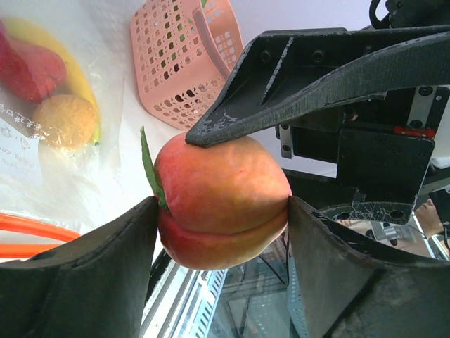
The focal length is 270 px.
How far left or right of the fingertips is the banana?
left by 8.4 in

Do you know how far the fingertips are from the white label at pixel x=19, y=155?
6.8 in

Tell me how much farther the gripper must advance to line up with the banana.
8.6 in

